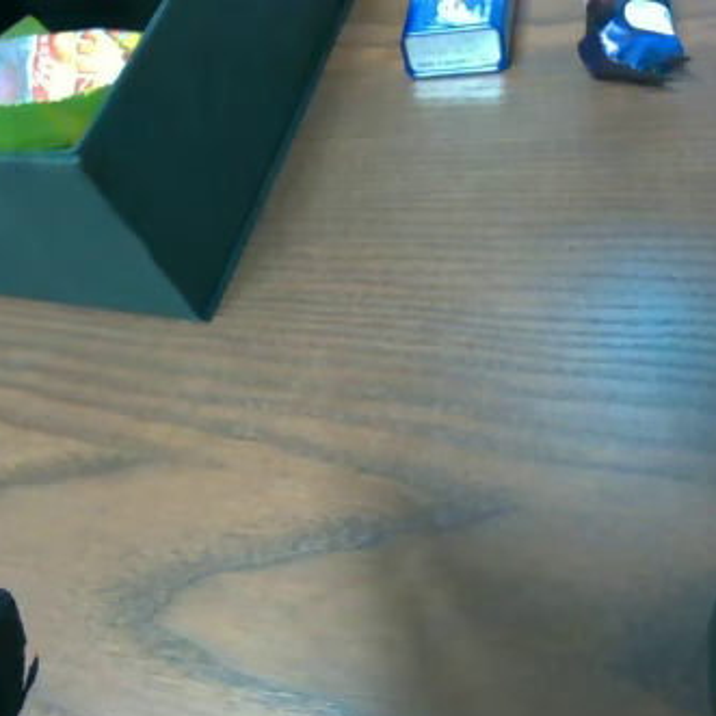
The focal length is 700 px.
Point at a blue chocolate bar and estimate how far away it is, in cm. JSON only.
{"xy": [455, 42], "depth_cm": 26.3}
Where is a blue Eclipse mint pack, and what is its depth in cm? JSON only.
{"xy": [628, 46], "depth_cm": 23.5}
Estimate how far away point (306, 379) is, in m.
0.224
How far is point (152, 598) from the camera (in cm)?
20.1
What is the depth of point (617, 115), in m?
0.246
